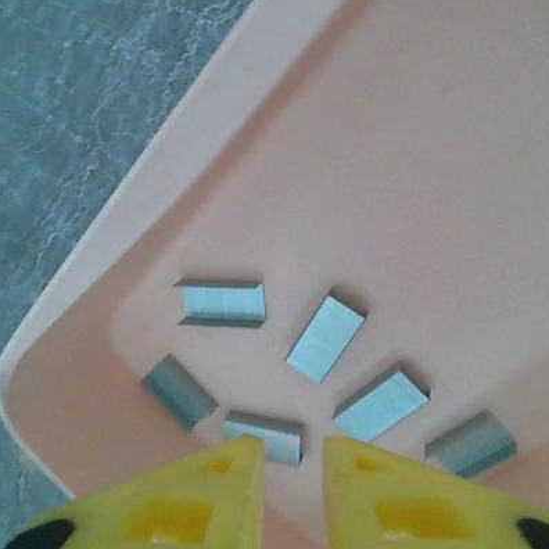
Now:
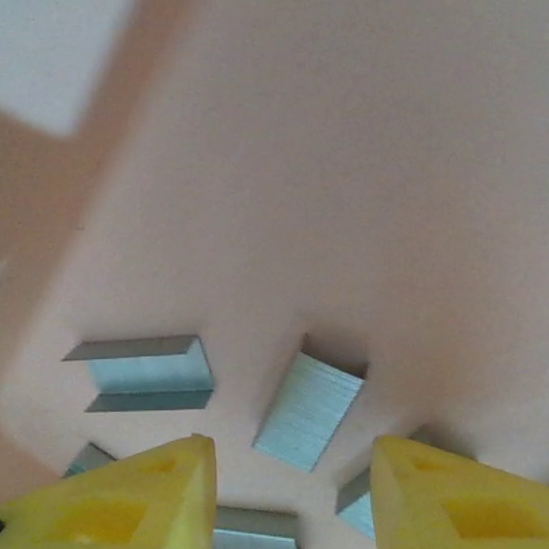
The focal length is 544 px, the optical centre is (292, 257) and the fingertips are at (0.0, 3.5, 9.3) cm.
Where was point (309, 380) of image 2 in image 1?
[331, 315]
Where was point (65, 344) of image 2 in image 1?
[171, 279]
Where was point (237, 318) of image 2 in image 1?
[290, 271]
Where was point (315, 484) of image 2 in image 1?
[321, 397]
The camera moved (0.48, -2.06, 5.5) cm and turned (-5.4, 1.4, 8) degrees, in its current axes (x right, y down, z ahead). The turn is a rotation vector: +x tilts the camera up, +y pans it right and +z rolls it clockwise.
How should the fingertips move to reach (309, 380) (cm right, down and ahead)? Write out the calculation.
Match in image 1: (331, 315)
Lens distortion: small
Corrected for the turn = (331, 315) rotated by (5.4, -1.4, -8) degrees = (322, 259)
Disparity in y = 259 - 380 = -121 px
Pixels from centre = 259 - 257 = 2 px
Depth = (focal length * move down - pixels from centre * move ahead) / disparity = (544 * (-2.06) - 2 * 5.5) / (-121) = (-1120.64 - 11) / (-121) = -1131.64 / (-121) = 9.4 cm
Right of the camera = (x - centre x) * depth / focal length = (309 - 292) * 9.4 / 544 = 0.3 cm
Down from the camera = (y - centre y) * depth / focal length = (380 - 257) * 9.4 / 544 = 2.1 cm
From the fingertips = (right, down, depth) - fingertips = (0.3, 2.1, 9.4) - (0.0, 3.5, 9.3) = (0.3, -1.4, 0.1) cm
Is that point where the fingertips would close? maybe
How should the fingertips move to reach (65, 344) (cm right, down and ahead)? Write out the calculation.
Match in image 1: (171, 279)
Lens distortion: small
Corrected for the turn = (171, 279) rotated by (5.4, -1.4, -8) degrees = (158, 245)
Disparity in y = 245 - 344 = -99 px
Pixels from centre = 245 - 257 = -12 px
Depth = (focal length * move down - pixels from centre * move ahead) / disparity = (544 * (-2.06) - (-12) * 5.5) / (-99) = (-1120.64 - (-66)) / (-99) = -1054.64 / (-99) = 10.7 cm
Right of the camera = (x - centre x) * depth / focal length = (65 - 292) * 10.7 / 544 = -4.5 cm
Down from the camera = (y - centre y) * depth / focal length = (344 - 257) * 10.7 / 544 = 1.7 cm
From the fingertips = (right, down, depth) - fingertips = (-4.5, 1.7, 10.7) - (0.0, 3.5, 9.3) = (-4.5, -1.8, 1.4) cm
Is that point where the fingertips would close? no
